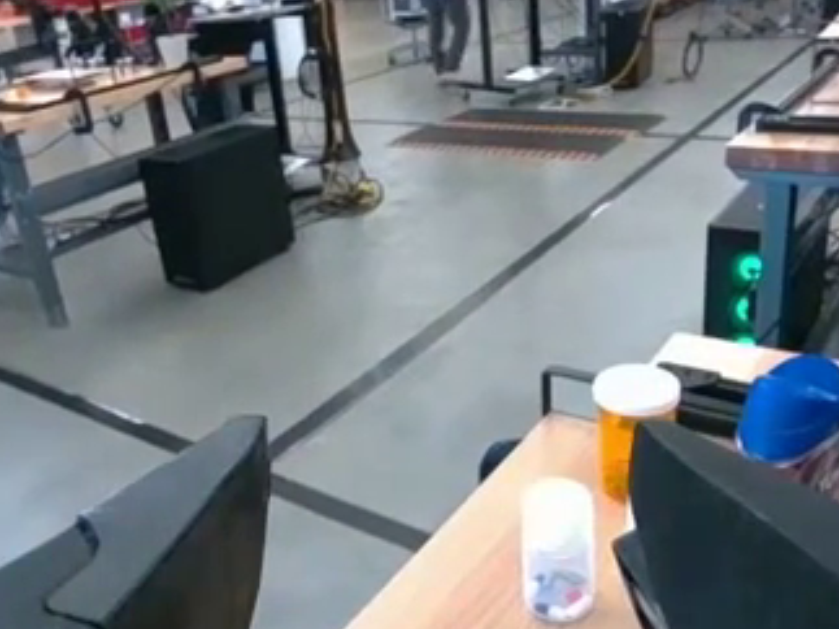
(1) Would you mind estimating how wide the white bottle located at (559,515) is (centimetres)?
Solution: about 3.2 centimeters
(2) What's the distance to the white bottle located at (559,515) from the camera position (centimetres)?
Solution: about 38.1 centimeters
